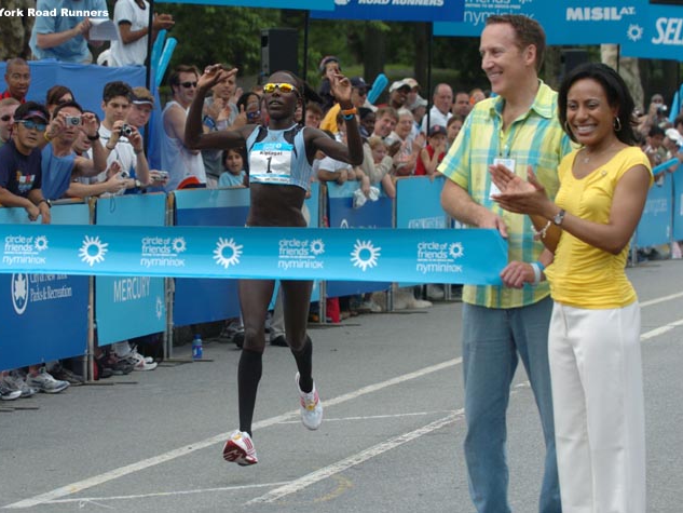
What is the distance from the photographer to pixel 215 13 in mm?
39437

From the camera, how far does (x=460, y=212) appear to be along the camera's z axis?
594 cm

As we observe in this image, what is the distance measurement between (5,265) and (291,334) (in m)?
1.71

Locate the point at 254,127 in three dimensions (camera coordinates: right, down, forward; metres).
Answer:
(-0.52, -0.76, 8.56)

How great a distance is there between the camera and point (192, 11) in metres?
40.0

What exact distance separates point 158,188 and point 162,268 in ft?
16.0

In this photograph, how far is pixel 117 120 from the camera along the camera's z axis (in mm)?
12318

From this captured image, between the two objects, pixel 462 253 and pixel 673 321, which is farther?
pixel 673 321

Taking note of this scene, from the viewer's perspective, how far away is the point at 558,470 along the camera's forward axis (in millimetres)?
5622

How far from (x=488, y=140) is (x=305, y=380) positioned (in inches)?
121

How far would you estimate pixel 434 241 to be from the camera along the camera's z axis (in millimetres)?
7083

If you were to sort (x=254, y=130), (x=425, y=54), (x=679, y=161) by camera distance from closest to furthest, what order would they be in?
(x=254, y=130)
(x=679, y=161)
(x=425, y=54)

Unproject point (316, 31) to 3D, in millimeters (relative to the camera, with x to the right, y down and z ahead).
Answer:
(-833, -7529, 48369)

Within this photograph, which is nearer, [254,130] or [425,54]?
[254,130]

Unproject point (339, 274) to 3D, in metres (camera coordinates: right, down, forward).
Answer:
(-0.01, 0.10, 7.53)

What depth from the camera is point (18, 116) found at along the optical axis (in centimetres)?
1058

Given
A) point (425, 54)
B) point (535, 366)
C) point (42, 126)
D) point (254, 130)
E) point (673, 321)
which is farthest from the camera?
point (425, 54)

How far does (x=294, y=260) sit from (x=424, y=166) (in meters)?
9.73

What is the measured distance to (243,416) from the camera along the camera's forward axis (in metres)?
7.86

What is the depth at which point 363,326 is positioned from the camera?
14714 mm

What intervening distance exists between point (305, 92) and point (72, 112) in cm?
294

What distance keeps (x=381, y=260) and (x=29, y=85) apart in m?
7.06

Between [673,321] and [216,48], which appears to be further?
[216,48]
